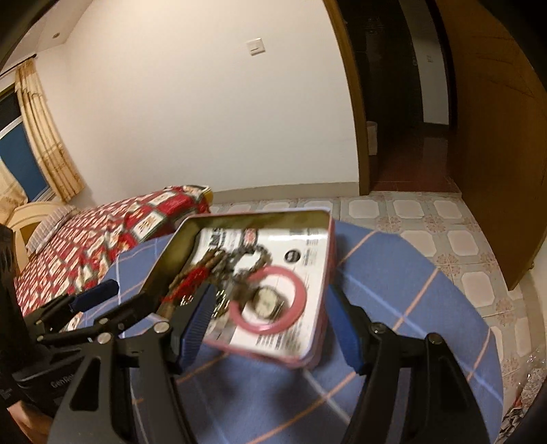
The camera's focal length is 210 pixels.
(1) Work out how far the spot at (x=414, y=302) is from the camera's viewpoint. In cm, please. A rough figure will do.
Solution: 14 cm
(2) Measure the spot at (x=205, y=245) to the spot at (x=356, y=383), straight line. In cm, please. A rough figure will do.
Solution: 25 cm
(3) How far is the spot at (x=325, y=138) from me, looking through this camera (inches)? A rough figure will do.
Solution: 43 in
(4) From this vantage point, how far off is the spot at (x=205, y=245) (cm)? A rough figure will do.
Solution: 29 cm
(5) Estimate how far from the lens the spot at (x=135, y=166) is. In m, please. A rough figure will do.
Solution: 1.65 m
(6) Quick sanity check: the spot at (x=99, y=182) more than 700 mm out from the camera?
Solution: yes
